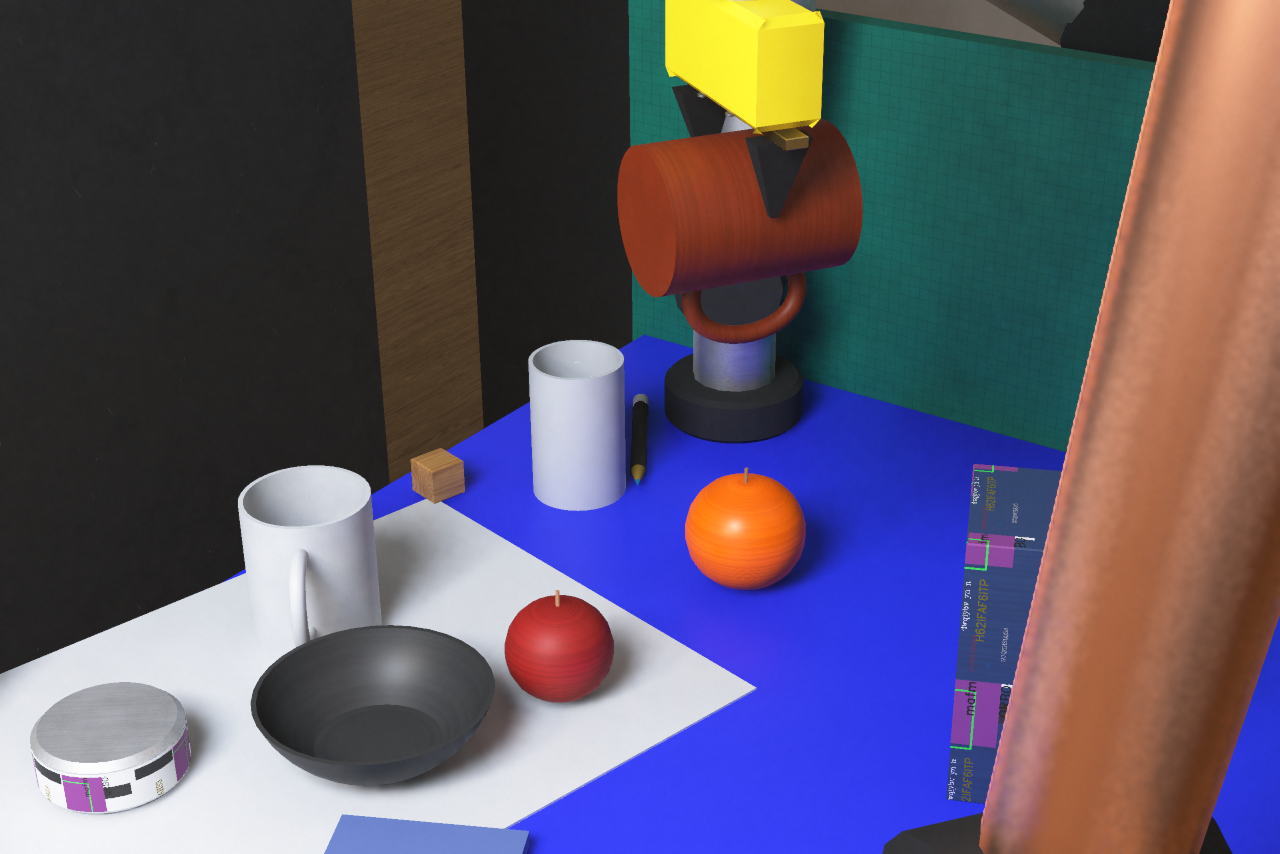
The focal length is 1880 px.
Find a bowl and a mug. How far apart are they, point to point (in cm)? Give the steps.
Bowl: pixel (373, 703), depth ≈ 111.9 cm
Mug: pixel (308, 561), depth ≈ 113.2 cm
Difference across the image ≈ 9.3 cm
Depth difference = 113.2 - 111.9 = 1.3 cm
Total distance = √(difference across the image² + depth difference²) = √(9.3² + 1.3²) = 9.4 cm
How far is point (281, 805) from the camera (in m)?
1.042
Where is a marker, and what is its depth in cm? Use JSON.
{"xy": [639, 437], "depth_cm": 141.3}
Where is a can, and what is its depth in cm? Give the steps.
Position in the image: (110, 748)
Edge pixels: (33, 762), (187, 734)
Apparent span = √((187 - 33)² + (762 - 734)²) = 157 px
Actual span ≈ 8.3 cm
Distance = focal length × actual span / apparent span = 1880 × 8.3 / 157 = 99.4 cm
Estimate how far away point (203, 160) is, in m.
1.595
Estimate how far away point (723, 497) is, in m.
1.212
